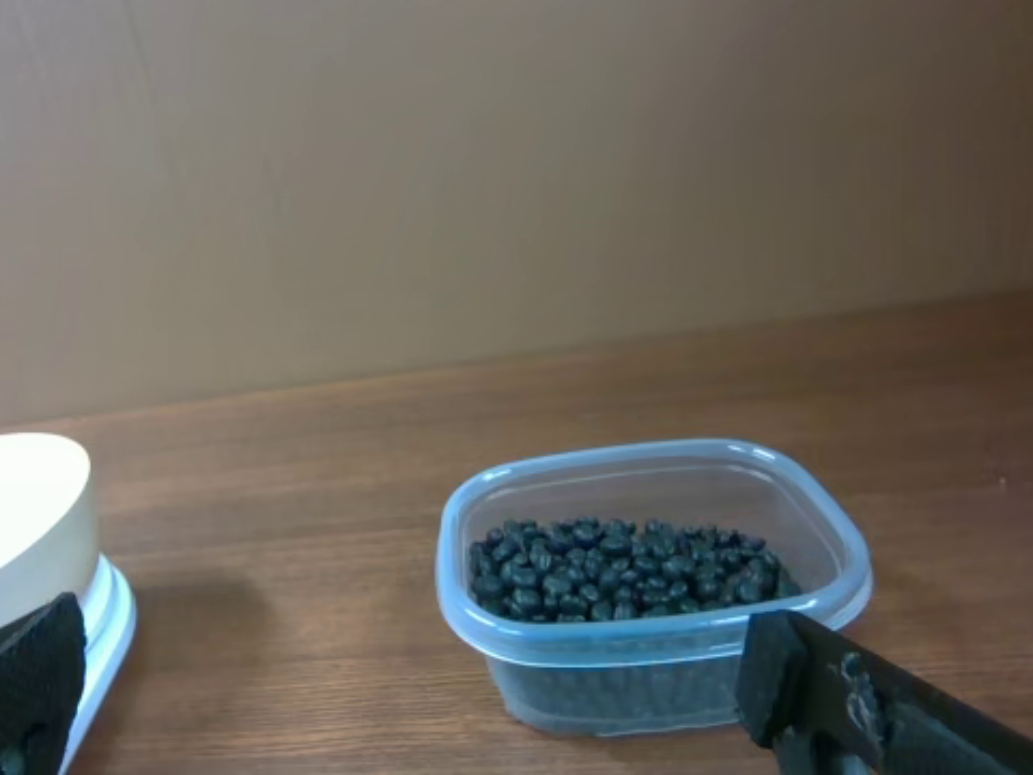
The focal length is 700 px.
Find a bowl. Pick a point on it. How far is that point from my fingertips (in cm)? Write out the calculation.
Where the fingertips would meet: pixel (422, 642), depth ≈ 9.5 cm
Bowl: pixel (633, 677), depth ≈ 25.2 cm
Ahead = object depth - fingertip depth = 25.2 - 9.5 = 15.7 cm
Right of the fingertips ≈ 7.7 cm
Down from the fingertips ≈ 7.1 cm
Total distance = √(ahead² + right² + down²) = √(15.7² + 7.7² + 7.1²) = 18.9 cm
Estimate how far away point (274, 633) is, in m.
0.362
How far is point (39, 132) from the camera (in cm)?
55.8
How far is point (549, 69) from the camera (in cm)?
52.8
